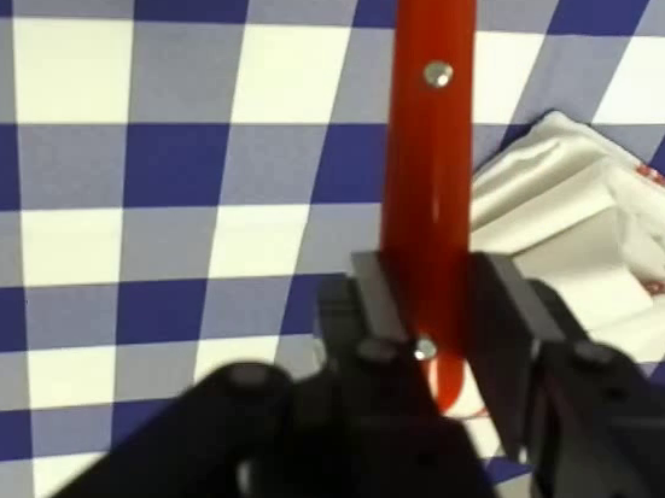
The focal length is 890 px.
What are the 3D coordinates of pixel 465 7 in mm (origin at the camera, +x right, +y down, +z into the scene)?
(23, -43, 157)

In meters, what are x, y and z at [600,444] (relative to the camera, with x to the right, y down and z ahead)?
(0.032, 0.023, 0.110)

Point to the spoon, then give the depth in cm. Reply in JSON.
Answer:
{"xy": [430, 141], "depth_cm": 16.0}

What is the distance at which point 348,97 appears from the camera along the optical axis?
13.88 inches

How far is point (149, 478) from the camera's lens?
3.86 inches

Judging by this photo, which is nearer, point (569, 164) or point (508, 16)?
point (508, 16)

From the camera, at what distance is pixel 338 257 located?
416 millimetres

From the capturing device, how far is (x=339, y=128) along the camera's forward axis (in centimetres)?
36.2

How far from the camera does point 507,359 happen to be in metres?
0.14

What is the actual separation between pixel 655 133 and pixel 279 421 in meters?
0.34

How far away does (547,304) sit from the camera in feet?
0.49

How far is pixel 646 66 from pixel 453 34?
254 mm

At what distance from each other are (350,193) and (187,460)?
293mm

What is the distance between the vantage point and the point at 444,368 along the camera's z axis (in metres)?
0.17

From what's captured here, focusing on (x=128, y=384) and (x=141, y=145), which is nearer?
(x=141, y=145)

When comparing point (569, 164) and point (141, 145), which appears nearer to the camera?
point (141, 145)

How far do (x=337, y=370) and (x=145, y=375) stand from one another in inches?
12.91

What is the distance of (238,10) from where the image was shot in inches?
12.31
